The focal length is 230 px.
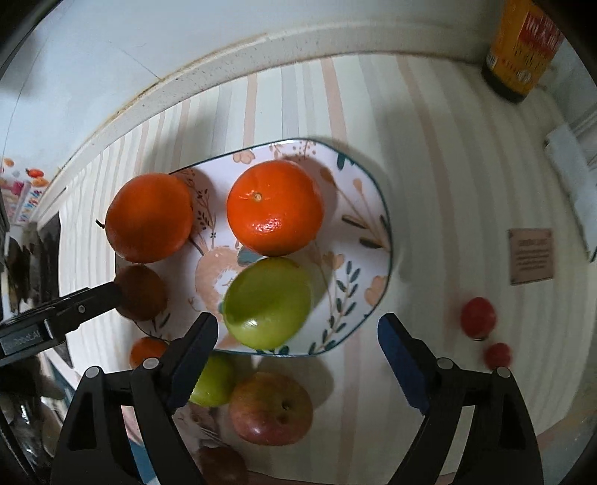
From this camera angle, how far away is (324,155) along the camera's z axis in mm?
151

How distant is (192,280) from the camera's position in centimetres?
19.4

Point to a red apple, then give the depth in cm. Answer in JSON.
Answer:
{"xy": [270, 408], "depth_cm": 12.5}

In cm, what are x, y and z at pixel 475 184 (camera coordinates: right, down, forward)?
(14.9, -5.8, 14.3)

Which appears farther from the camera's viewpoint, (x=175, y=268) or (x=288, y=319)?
(x=175, y=268)

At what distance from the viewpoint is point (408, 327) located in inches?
6.06

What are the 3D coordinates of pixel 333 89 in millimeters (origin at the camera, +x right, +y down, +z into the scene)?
(35, -155, 176)

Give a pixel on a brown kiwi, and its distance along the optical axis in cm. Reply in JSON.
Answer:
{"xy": [143, 293], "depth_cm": 16.7}

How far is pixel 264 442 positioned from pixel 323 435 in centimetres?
7.4

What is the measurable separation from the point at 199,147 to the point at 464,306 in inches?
11.18

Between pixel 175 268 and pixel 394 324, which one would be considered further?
pixel 175 268

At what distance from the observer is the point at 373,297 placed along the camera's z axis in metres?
0.14

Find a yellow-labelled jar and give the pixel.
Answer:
(521,44)

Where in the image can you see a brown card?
[531, 255]

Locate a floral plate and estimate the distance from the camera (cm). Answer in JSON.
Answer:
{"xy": [370, 209], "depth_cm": 14.4}

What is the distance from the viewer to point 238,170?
17.5 centimetres

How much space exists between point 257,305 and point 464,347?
16.6 centimetres

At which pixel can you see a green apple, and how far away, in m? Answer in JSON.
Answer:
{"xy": [268, 302], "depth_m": 0.125}

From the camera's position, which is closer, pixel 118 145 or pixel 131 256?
pixel 131 256

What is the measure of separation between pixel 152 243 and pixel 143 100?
0.22 m

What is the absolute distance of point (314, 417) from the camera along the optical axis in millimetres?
167

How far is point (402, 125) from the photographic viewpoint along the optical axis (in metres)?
0.16

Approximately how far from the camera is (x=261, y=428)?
11.9cm
